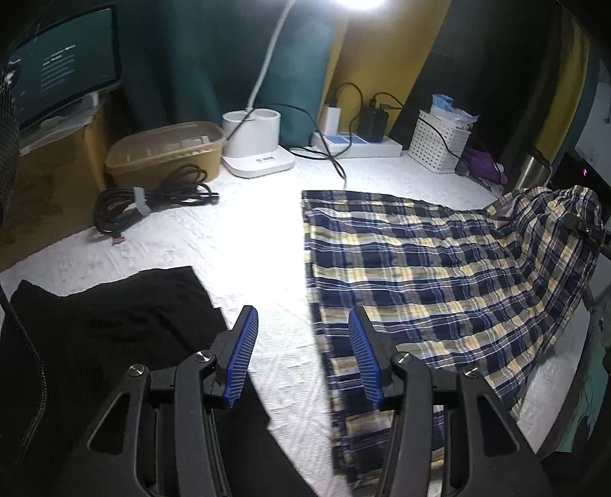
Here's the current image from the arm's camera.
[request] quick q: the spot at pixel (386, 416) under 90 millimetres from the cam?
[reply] no
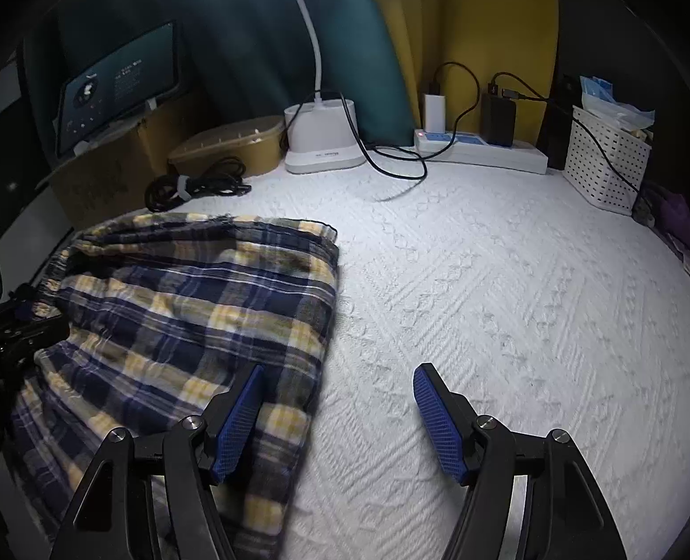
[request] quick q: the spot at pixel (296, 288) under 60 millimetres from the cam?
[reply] no
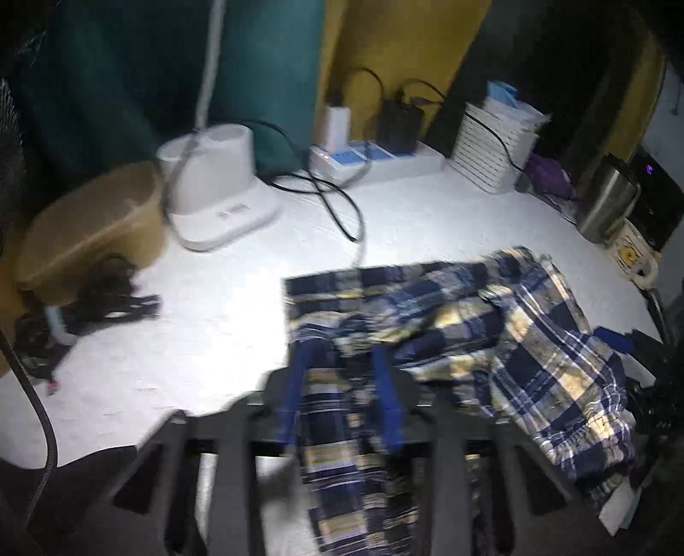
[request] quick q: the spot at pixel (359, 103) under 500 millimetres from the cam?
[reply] yes
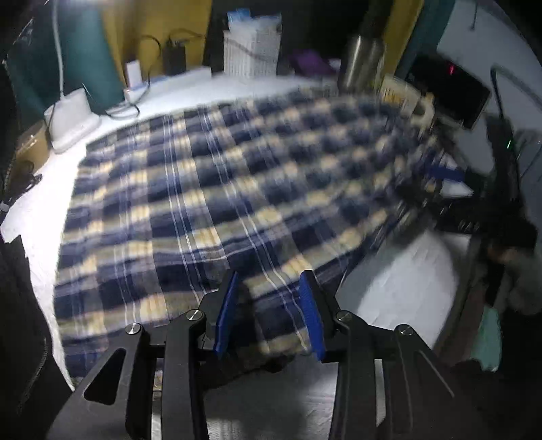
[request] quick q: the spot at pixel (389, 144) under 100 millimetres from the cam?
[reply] no
